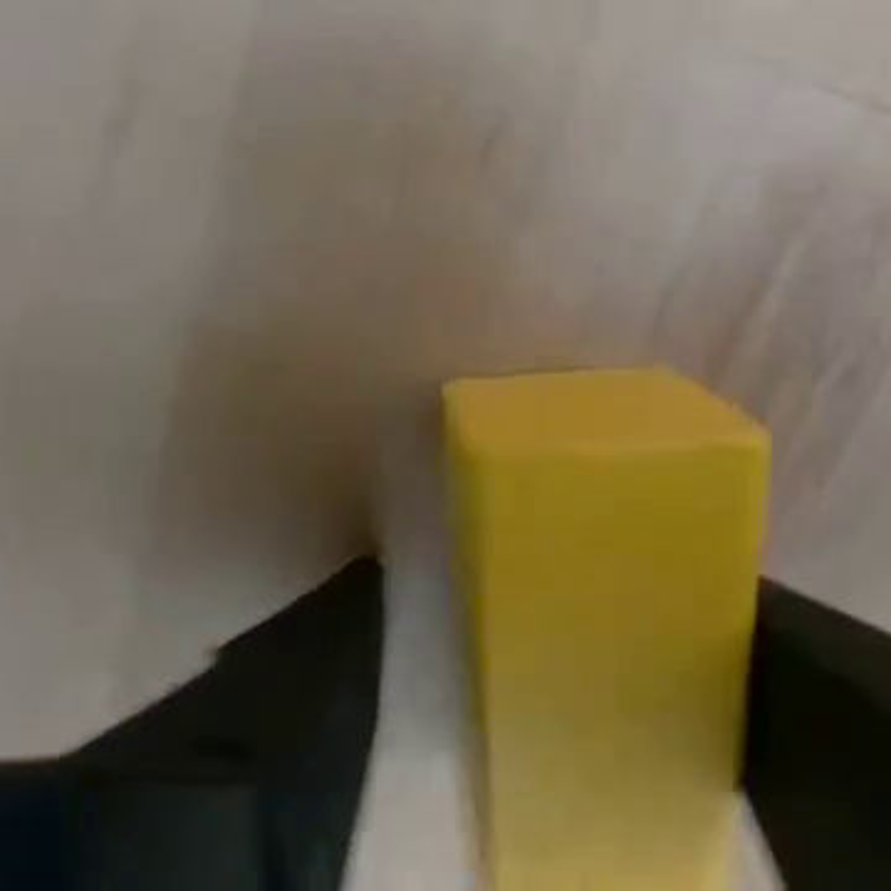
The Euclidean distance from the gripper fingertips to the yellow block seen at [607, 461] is 1.6in.
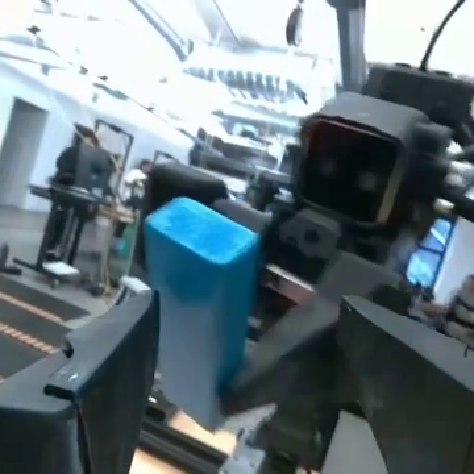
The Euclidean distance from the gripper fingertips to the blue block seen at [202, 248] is 1.0in.
